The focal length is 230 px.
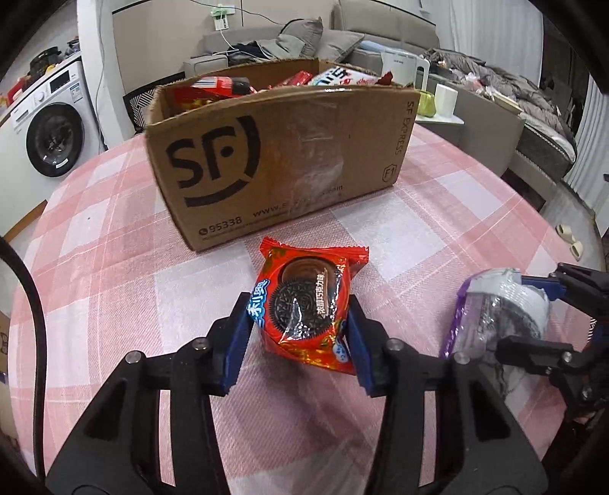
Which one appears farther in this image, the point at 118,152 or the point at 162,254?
the point at 118,152

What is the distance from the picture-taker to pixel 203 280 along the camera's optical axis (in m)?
0.184

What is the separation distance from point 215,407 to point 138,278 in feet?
0.474

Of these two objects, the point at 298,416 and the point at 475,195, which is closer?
the point at 298,416

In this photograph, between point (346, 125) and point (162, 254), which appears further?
point (162, 254)

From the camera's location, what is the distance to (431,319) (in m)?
0.148

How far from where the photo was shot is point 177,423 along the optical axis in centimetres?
4.1

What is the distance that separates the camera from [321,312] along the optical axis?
106 mm

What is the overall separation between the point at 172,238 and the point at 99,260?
111 mm

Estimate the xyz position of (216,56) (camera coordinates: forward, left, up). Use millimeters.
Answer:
(1184, 566, 1257)

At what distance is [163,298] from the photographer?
0.177 m

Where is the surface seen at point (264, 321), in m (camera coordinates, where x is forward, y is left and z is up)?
(0.106, 0.016, -0.039)

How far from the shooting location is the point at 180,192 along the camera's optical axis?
0.472 ft

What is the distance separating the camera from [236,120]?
0.127m

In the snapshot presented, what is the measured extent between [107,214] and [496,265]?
1.620 feet

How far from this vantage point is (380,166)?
212 millimetres

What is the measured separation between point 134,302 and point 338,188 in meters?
0.220
